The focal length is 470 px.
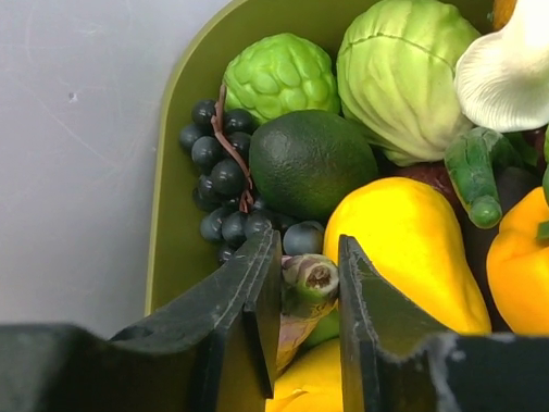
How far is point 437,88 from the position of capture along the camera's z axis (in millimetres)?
231

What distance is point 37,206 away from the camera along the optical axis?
0.24 metres

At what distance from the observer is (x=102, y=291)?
27.4 cm

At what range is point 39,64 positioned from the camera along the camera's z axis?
23.5 centimetres

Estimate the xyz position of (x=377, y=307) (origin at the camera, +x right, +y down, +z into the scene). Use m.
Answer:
(0.019, 0.019, 0.086)

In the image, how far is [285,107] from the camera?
0.27 m

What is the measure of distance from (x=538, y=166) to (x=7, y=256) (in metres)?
0.27

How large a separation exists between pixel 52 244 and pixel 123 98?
0.09 metres

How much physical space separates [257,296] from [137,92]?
21.7cm

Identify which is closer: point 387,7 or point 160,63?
point 387,7

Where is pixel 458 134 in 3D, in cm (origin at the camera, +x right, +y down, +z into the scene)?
(9.7, -3.8, 24.0)

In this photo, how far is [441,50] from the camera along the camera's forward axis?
227 millimetres

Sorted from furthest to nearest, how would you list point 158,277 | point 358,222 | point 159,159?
point 159,159
point 158,277
point 358,222

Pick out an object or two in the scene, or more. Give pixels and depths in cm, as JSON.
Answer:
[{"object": "yellow glossy toy fruit", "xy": [407, 250], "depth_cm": 19.2}, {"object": "pale green toy cabbage", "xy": [395, 66], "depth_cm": 23.4}, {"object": "white toy mushroom", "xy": [522, 76], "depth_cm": 20.3}, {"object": "dark green toy avocado", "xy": [309, 157], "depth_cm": 22.3}, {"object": "olive-green rounded plastic tray", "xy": [185, 197], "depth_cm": 28.4}]

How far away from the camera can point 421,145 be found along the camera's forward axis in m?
0.25

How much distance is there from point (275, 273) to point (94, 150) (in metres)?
0.19

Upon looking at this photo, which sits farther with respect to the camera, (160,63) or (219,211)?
(160,63)

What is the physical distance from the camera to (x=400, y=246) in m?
0.19
